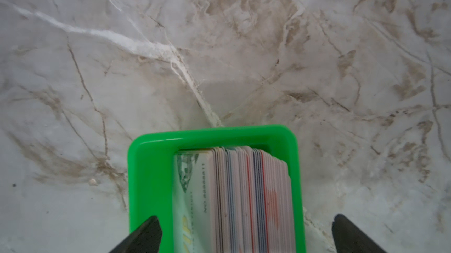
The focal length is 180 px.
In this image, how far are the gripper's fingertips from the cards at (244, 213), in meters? Approximately 0.006 m
